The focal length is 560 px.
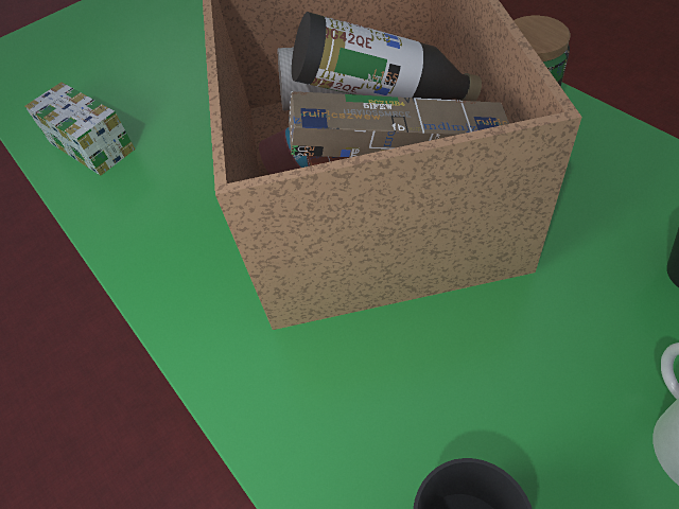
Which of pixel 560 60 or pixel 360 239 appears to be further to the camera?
pixel 560 60

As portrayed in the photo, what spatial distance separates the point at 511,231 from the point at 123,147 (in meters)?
0.56

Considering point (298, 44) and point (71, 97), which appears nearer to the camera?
point (298, 44)

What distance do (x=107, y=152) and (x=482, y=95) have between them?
0.52 metres

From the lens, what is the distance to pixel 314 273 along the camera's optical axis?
54.6cm

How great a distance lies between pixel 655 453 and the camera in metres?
0.50

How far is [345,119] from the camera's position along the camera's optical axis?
0.47 m

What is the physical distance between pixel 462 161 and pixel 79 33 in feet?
2.95

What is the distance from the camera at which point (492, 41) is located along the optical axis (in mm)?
574

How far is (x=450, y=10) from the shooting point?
690mm

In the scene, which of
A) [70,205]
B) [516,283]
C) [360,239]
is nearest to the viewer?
[360,239]

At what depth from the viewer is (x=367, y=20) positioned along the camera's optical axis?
77.1 cm

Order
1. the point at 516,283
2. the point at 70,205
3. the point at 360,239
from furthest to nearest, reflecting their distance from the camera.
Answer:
1. the point at 70,205
2. the point at 516,283
3. the point at 360,239

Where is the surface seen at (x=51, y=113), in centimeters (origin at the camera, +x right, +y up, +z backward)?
(-40.4, 19.7, -78.0)

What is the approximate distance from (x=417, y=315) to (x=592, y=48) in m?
1.83

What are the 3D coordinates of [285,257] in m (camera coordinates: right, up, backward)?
(-0.050, -0.002, -0.518)

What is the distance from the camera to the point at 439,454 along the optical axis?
0.52 meters

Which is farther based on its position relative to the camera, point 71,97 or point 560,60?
point 71,97

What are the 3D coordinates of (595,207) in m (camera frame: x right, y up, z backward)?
(0.308, 0.057, -0.667)

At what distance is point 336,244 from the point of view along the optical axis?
517 millimetres

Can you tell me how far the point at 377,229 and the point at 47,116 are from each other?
1.790 ft

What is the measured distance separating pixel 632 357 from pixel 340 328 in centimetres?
29.6

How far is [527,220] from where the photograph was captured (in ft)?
1.78
